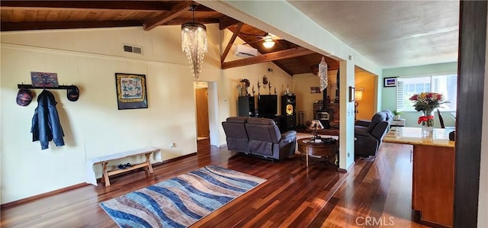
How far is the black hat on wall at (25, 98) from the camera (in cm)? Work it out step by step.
Opposite edges: (24, 88), (24, 106)
Physical span ≈ 26.9 cm
Span in the image = 106 - 88 = 18 px
Focal length ≈ 210 px
Distance from the camera = focal length · physical span / span in the image = 210 · 26.9 / 18 = 313.8 cm
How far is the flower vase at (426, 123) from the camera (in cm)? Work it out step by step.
Opposite edges: (426, 110), (425, 137)
Physical span ≈ 36.7 cm
Span in the image = √((426 - 425)² + (137 - 110)²) = 27 px
Distance from the camera = focal length · physical span / span in the image = 210 · 36.7 / 27 = 285.4 cm
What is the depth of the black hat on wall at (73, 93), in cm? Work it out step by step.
Opposite edges: (73, 85), (73, 101)
Physical span ≈ 27.6 cm
Span in the image = 101 - 85 = 16 px
Distance from the camera = focal length · physical span / span in the image = 210 · 27.6 / 16 = 362.2 cm
